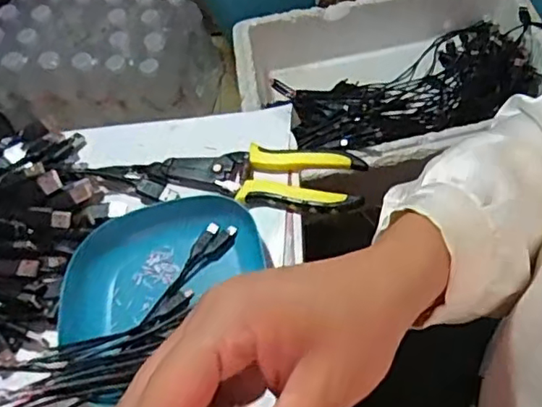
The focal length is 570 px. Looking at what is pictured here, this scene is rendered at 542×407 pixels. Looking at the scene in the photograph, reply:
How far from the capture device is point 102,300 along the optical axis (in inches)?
18.28

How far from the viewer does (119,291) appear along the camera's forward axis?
47.2 centimetres

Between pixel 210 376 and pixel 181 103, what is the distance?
33.29 inches

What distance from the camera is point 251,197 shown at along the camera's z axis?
48.8 cm

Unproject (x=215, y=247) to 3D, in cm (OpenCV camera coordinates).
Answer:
(-3.8, 3.1, 47.6)

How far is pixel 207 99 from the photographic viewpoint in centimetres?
120.4

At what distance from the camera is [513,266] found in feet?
0.999

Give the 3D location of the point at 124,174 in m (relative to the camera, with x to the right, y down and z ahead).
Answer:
(-0.118, -0.028, 0.525)

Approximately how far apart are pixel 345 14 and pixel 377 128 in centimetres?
21.4

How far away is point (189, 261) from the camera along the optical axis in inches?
18.75

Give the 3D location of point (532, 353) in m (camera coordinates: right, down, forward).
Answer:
(0.135, 0.077, 0.290)

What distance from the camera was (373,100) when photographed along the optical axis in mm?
736

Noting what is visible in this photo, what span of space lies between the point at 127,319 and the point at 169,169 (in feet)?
0.407

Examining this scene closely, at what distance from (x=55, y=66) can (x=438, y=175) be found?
2.781ft

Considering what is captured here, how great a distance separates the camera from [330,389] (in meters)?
0.225

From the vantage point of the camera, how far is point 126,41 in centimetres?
101.9
